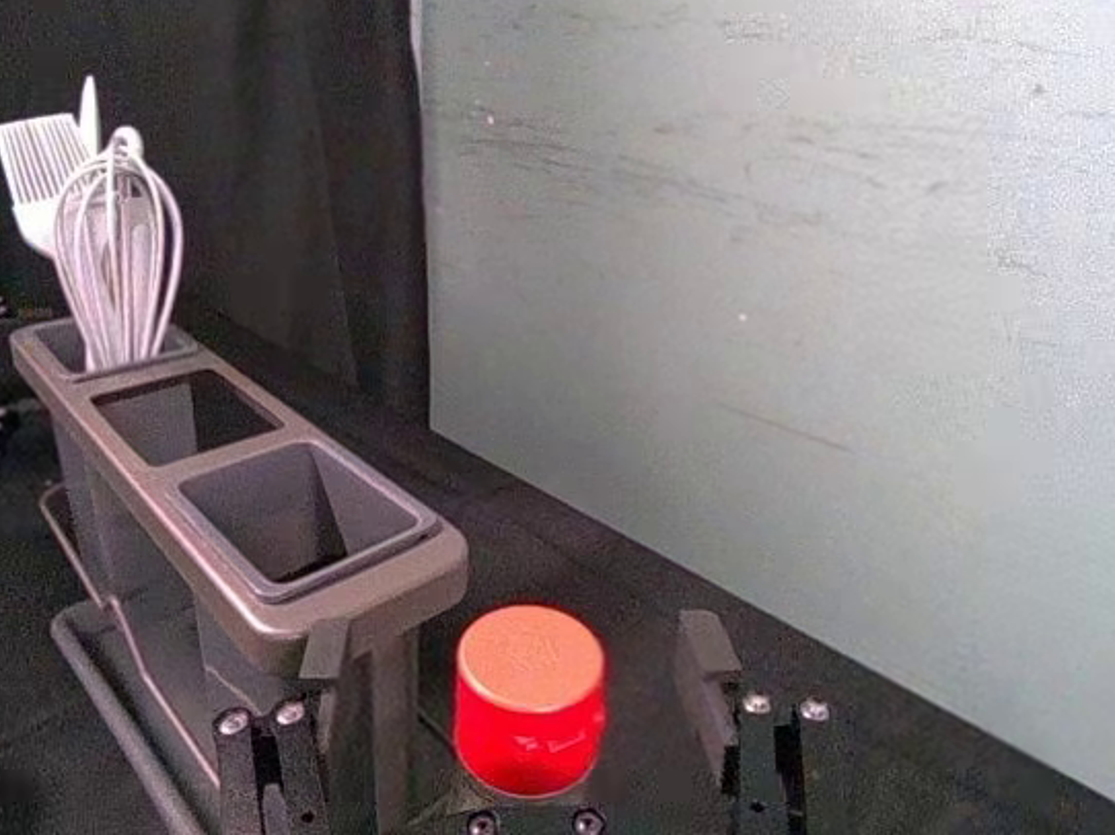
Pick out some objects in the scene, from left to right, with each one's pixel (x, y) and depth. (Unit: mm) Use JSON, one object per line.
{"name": "white whisk", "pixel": [118, 239], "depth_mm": 286}
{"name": "gray utensil holder", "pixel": [239, 552], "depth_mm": 244}

